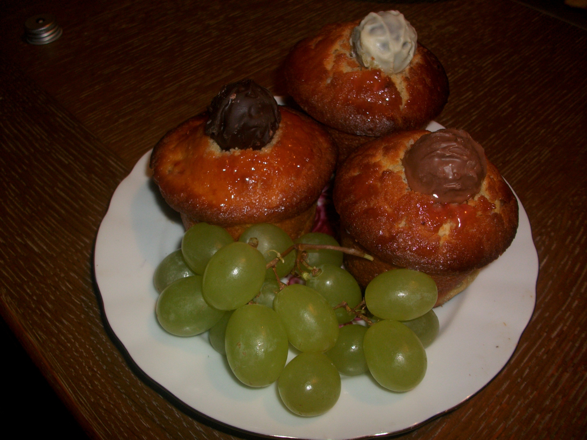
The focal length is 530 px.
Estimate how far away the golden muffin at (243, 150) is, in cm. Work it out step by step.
Edges: (149, 161), (336, 161)
True size ≈ 8.5 cm
Apparent size = 336 − 149 = 187 px
Distance = focal length × true size ÷ apparent size = 530 × 8.5 ÷ 187 = 24.1 cm
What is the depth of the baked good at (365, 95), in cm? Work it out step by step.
Edges: (293, 98), (415, 29)
True size ≈ 7.3 cm
Apparent size = √((415 − 293)² + (98 − 29)²) = 140 px
Distance = focal length × true size ÷ apparent size = 530 × 7.3 ÷ 140 = 27.6 cm
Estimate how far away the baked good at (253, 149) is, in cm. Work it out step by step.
Edges: (150, 159), (336, 159)
True size ≈ 8.5 cm
Apparent size = 336 − 150 = 186 px
Distance = focal length × true size ÷ apparent size = 530 × 8.5 ÷ 186 = 24.2 cm
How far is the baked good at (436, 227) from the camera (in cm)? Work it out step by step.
Edges: (335, 207), (517, 207)
True size ≈ 8.0 cm
Apparent size = 517 − 335 = 182 px
Distance = focal length × true size ÷ apparent size = 530 × 8.0 ÷ 182 = 23.3 cm
